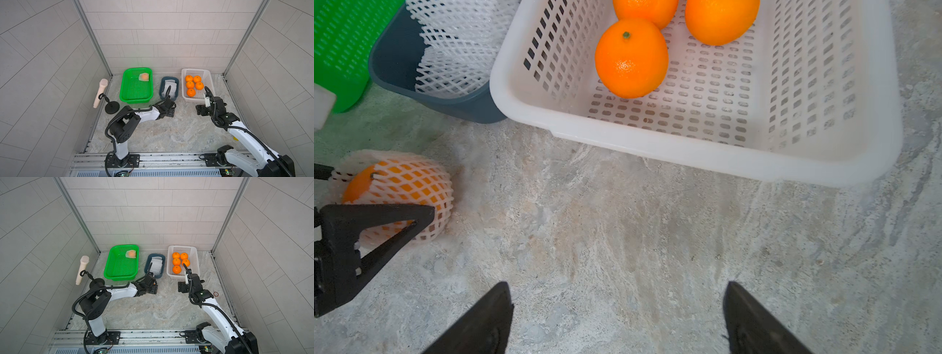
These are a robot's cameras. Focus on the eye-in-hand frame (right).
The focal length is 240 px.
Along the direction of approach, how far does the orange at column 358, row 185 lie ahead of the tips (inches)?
5 inches along the approach axis.
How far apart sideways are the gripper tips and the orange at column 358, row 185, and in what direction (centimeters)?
For the orange at column 358, row 185: 24 centimeters left.
